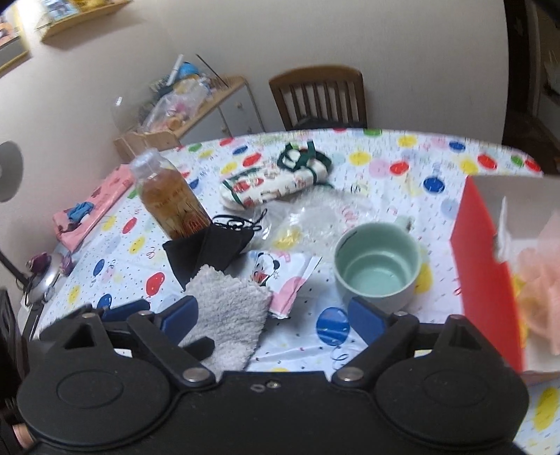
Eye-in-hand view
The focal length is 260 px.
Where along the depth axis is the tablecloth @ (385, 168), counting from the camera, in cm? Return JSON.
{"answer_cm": 43}

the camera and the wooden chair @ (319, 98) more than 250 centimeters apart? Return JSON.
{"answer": false}

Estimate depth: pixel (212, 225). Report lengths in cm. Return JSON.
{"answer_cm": 36}

